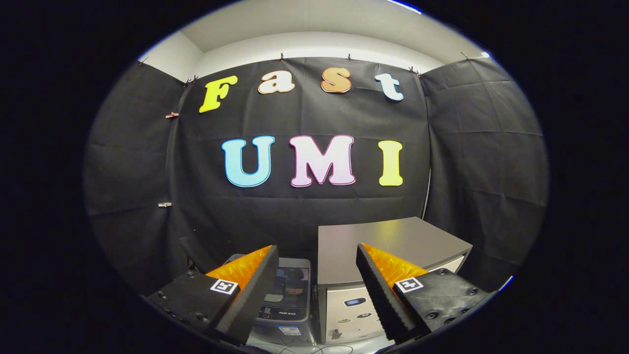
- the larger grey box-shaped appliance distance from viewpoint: 0.370 meters
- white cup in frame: False
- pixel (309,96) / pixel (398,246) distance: 0.932 meters
